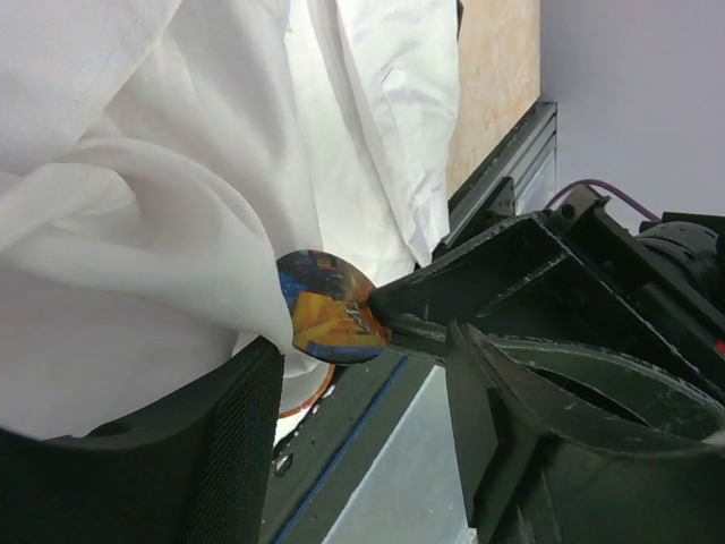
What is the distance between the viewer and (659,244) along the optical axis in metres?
0.221

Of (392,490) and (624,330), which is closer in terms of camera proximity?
(624,330)

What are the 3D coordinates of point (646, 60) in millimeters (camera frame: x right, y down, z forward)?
(384, -286, 650)

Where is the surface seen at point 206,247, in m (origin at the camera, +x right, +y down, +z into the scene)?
(-0.042, -0.007, 0.132)

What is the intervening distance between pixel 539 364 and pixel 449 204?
363mm

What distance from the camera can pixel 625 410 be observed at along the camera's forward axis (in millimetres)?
170

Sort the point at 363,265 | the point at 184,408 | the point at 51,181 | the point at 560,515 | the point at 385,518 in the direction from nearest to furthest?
the point at 560,515, the point at 184,408, the point at 51,181, the point at 363,265, the point at 385,518

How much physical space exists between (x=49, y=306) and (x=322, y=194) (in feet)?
0.696

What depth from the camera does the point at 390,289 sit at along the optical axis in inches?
6.43

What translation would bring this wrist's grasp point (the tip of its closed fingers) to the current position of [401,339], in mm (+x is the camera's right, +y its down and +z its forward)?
(11, 3, 14)

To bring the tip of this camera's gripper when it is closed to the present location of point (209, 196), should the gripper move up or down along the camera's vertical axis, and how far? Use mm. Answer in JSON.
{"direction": "up", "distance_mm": 40}

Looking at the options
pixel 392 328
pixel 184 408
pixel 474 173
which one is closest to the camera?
pixel 184 408

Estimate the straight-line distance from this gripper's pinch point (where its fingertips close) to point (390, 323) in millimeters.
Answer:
12

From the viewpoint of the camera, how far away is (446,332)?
14.9 cm

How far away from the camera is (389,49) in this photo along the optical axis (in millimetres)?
365

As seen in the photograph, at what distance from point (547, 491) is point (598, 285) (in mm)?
128

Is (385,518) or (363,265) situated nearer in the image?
(363,265)

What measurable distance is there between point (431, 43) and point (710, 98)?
0.490 meters

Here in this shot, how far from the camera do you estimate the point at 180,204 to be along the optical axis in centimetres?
13.9

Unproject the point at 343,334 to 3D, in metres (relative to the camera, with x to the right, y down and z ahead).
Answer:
(-0.006, 0.019, 0.148)

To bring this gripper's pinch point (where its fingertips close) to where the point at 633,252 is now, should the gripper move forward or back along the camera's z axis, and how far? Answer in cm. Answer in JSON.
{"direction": "forward", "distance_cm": 3.5}

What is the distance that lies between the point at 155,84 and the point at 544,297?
15.4cm

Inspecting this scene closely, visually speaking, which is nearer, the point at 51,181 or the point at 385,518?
the point at 51,181

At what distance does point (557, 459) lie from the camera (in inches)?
2.49

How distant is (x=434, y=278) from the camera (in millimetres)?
171

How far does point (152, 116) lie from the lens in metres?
0.162

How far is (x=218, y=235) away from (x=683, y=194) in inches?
31.37
